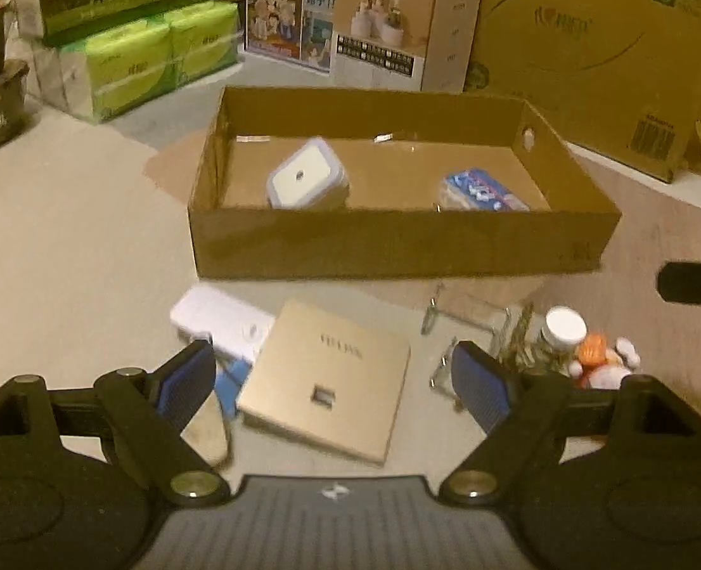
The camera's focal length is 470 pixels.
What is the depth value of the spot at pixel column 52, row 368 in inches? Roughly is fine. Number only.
10
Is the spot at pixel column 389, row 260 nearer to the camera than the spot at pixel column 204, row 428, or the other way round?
spot at pixel column 204, row 428
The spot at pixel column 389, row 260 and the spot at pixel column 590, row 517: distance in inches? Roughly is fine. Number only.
11
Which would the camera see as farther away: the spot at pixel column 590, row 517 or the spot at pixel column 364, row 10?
spot at pixel column 364, row 10
